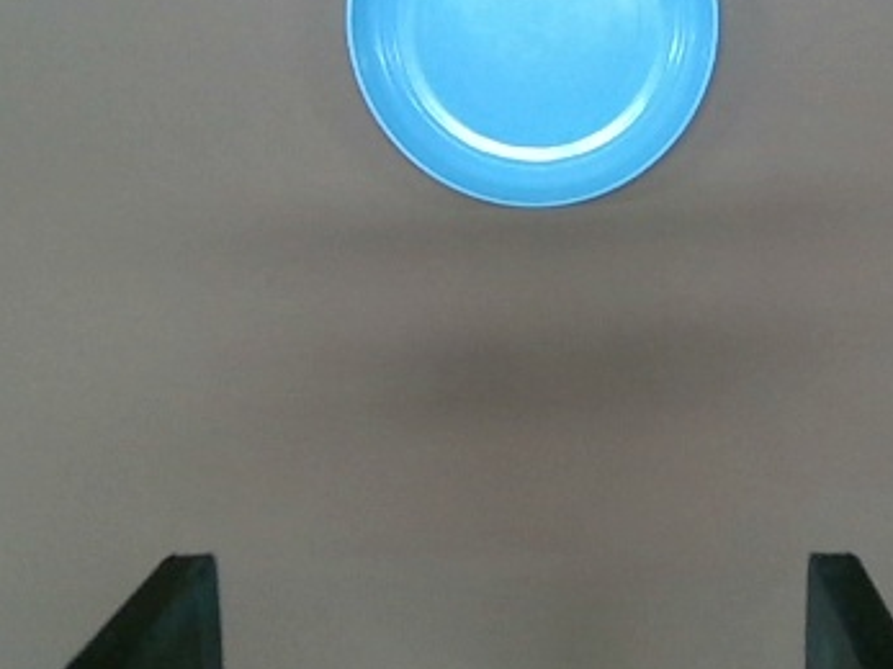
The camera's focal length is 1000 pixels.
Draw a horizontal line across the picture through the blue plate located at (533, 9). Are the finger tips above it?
no
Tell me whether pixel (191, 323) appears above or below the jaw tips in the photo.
above
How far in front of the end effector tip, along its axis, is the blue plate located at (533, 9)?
39.5 centimetres
